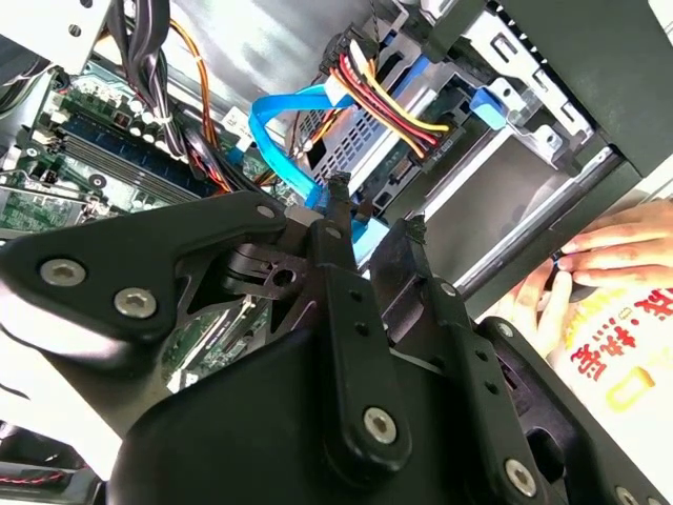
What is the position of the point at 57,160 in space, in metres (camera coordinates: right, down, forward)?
(-0.198, -0.064, 0.296)

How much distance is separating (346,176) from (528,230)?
105mm

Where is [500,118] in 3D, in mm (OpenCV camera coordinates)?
(70, -56, 175)

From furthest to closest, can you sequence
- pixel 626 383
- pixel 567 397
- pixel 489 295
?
pixel 626 383, pixel 489 295, pixel 567 397

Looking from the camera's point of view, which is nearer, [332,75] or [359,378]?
[359,378]

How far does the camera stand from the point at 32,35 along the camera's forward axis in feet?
0.423

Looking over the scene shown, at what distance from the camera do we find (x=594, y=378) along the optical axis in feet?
1.839

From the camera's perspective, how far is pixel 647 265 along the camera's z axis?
0.409 m

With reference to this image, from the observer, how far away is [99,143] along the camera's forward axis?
266 millimetres

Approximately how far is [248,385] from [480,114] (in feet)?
0.499

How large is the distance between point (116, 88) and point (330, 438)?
0.289 metres

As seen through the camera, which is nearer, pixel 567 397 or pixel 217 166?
pixel 567 397

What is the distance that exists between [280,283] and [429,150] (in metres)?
0.101

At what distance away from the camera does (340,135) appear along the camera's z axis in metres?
0.240

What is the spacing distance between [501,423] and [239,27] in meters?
0.289

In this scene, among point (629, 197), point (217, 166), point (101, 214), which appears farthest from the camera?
point (629, 197)

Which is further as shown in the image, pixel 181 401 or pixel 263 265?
pixel 263 265

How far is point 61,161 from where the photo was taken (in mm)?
297

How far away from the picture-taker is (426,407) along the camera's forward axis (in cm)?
8.0

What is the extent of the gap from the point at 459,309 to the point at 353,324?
0.151 feet

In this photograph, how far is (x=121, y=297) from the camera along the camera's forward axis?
0.067 meters

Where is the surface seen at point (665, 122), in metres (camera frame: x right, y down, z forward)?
(0.144, -0.056, 0.180)

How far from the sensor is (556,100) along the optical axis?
0.553ft
